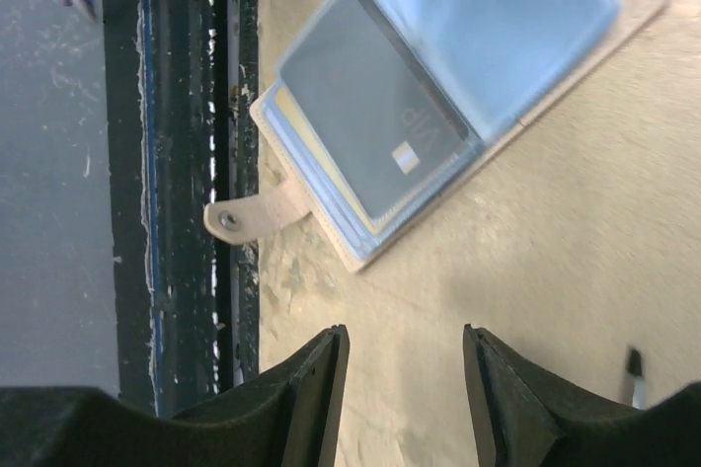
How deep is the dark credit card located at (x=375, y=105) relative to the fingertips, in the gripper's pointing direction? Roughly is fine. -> 0.08 metres.
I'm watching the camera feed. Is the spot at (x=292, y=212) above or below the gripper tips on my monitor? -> Above.
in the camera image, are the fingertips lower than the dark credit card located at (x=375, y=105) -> Yes.
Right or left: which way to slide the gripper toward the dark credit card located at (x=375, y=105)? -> Left.
